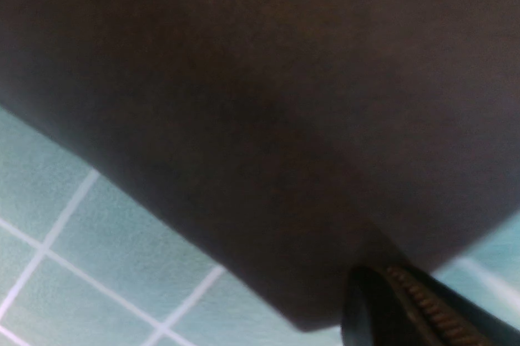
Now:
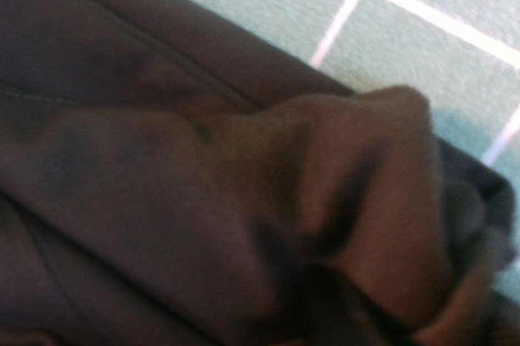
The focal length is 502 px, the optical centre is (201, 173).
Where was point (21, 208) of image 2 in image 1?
out of view
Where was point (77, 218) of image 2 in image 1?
out of view
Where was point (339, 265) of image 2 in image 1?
moved
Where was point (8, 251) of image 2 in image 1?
out of view
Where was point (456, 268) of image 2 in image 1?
on the gripper
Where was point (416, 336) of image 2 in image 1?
on the gripper
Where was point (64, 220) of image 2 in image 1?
out of view
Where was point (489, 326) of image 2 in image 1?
on the gripper
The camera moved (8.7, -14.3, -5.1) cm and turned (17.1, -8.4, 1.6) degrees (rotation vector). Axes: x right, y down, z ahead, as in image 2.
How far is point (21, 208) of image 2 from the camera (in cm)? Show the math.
Same point in image 1: out of view, so can't triangulate
Depth by eye ~ 16.3 cm
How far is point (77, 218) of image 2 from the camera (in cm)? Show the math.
Same point in image 1: out of view, so can't triangulate
Depth by eye ~ 15.2 cm
